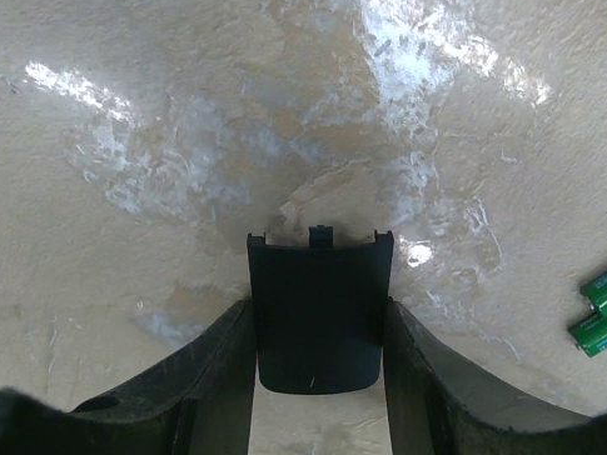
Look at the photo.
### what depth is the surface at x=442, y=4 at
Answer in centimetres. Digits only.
11.9

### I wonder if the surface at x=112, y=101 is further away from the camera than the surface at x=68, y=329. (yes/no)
No.

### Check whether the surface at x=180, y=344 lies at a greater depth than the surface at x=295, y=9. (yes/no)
Yes.

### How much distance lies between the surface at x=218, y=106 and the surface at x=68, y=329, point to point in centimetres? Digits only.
8.4

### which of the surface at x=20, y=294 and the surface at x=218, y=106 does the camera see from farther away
surface at x=20, y=294

